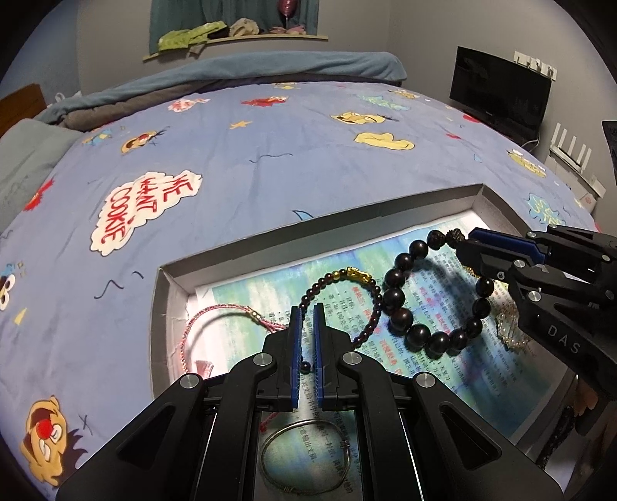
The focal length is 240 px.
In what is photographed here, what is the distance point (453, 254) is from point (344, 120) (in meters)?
0.363

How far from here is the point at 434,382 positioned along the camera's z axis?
62 millimetres

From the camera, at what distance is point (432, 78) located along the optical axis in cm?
130.4

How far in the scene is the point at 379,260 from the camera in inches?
6.70

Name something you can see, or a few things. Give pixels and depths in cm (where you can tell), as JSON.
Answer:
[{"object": "shallow grey tray", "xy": [270, 239], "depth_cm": 15.1}, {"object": "pink cord bracelet", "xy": [201, 324]}, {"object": "thin silver bangle", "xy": [305, 459]}, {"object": "blue cartoon-print bedsheet", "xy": [270, 162], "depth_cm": 28.1}, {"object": "small dark-bead bracelet", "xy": [376, 308]}, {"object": "printed paper sheet", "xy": [444, 370], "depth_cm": 11.3}]

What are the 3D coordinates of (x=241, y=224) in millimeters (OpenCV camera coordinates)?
(-59, -26, 202)

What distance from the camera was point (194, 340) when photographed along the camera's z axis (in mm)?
129

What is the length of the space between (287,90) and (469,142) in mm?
586

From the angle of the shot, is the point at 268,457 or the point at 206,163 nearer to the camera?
the point at 268,457

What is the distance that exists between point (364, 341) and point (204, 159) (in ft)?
1.007

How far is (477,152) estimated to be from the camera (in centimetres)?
36.1

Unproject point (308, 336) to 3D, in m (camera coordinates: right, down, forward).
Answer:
(0.000, 0.048, 0.135)

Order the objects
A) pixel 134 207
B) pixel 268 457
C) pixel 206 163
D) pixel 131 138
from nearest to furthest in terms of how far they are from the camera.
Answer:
pixel 268 457 → pixel 134 207 → pixel 206 163 → pixel 131 138

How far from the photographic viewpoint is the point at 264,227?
0.656ft

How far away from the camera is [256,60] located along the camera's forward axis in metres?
0.745

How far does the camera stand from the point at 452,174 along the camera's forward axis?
276 mm

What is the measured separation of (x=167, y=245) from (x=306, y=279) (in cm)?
12.7

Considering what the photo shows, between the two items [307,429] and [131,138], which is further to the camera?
[131,138]
